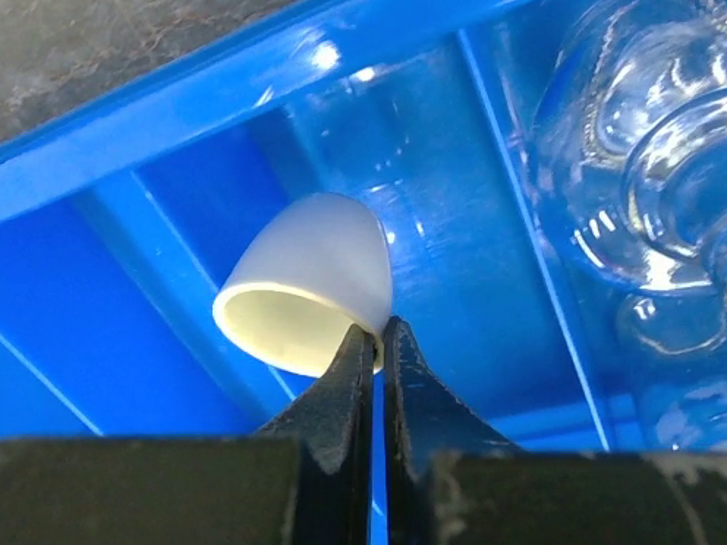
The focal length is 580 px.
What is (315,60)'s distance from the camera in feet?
0.297

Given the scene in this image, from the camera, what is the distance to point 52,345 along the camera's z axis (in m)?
0.199

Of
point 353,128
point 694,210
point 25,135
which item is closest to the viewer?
point 694,210

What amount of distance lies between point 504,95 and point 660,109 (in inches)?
2.57

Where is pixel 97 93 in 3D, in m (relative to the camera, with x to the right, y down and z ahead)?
(-0.090, -0.061, 0.195)

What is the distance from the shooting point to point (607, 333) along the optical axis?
21.7 centimetres

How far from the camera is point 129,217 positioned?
0.221m

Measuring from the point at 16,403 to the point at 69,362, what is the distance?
3.50 inches

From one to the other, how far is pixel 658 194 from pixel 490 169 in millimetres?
74

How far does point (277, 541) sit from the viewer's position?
0.109 feet

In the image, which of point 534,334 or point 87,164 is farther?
point 534,334

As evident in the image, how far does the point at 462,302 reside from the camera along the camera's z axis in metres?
0.219

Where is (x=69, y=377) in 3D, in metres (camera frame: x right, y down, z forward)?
(-0.101, 0.036, 0.202)

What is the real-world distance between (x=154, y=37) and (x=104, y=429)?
0.448ft

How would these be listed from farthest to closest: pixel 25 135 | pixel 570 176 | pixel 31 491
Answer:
pixel 25 135 > pixel 570 176 > pixel 31 491

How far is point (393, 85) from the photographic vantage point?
172 mm

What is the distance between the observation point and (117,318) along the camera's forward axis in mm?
228

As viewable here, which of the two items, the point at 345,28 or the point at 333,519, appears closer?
the point at 333,519

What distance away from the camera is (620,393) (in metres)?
0.232

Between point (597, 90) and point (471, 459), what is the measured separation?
10.6 cm

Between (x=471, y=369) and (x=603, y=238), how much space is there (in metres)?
0.118

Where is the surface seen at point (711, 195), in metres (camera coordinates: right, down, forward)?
(0.065, -0.014, 0.104)

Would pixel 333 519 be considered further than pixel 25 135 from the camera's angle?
No
